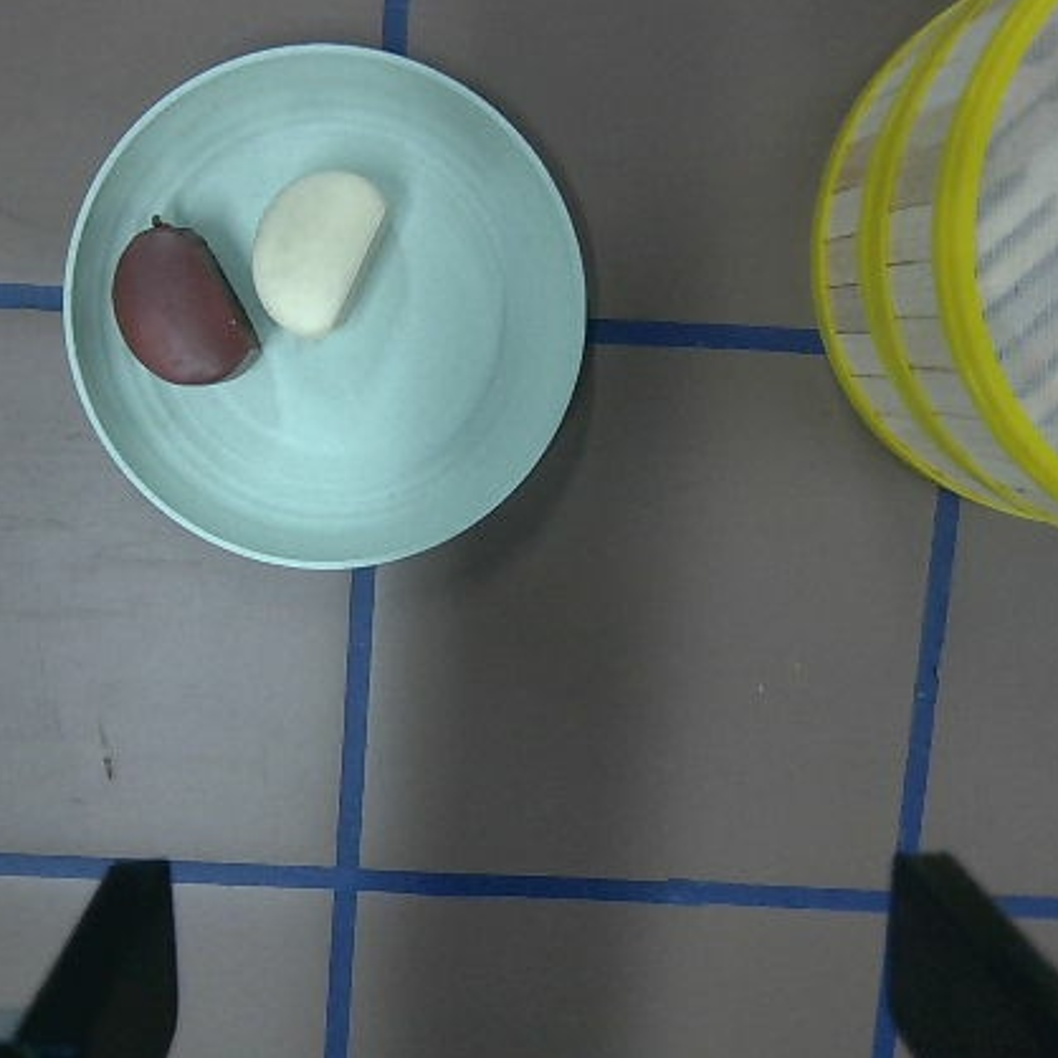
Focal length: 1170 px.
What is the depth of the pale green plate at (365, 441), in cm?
44.6
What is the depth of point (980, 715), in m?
0.497
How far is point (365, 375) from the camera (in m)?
0.473
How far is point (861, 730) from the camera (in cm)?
49.7
